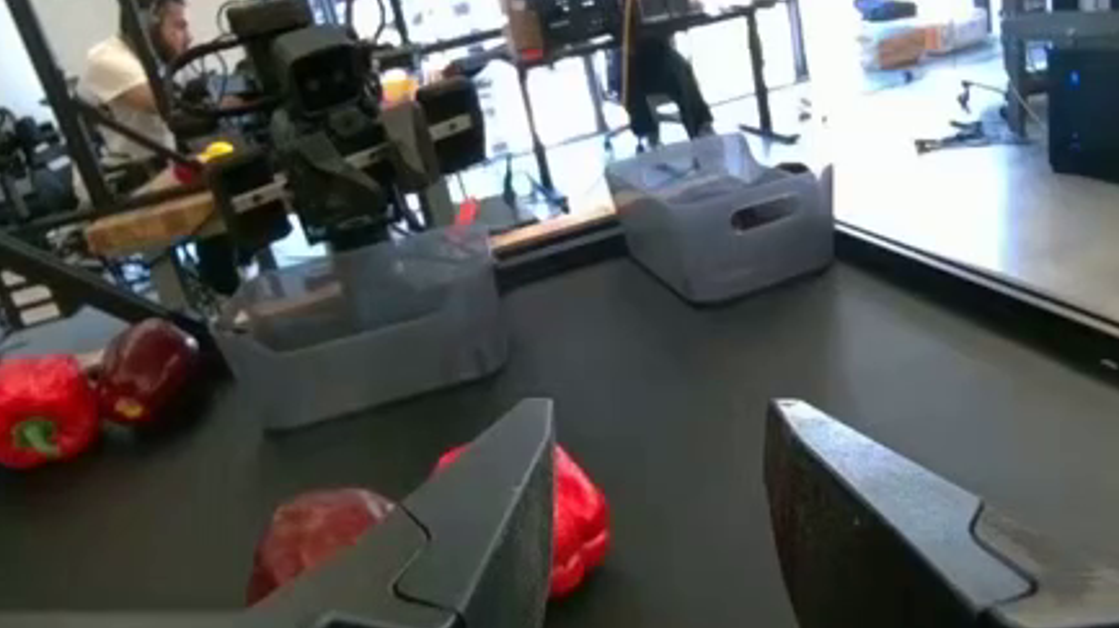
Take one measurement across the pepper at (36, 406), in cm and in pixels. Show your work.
Actual span ≈ 7.6 cm
Edge pixels: (36, 357), (36, 466)
Span in the image = 466 - 357 = 109 px
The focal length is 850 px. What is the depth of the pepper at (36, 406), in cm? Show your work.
Distance = focal length × actual span / span in the image = 850 × 7.6 / 109 = 59.3 cm
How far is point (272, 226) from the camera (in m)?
0.539
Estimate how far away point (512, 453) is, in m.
0.088
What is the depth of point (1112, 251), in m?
2.300
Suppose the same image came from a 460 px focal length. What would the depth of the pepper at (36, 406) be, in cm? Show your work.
Distance = focal length × actual span / span in the image = 460 × 7.6 / 109 = 32.1 cm
